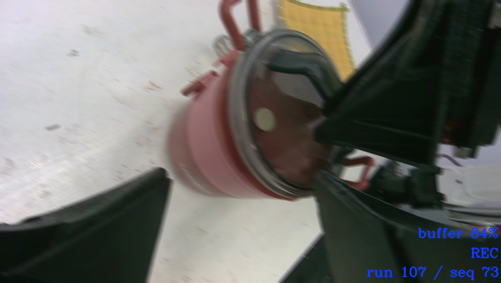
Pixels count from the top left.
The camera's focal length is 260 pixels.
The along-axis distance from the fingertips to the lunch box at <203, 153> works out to 60 mm.
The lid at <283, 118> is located 69 mm from the end effector's fingertips.
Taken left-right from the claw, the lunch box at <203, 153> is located 37 mm left.
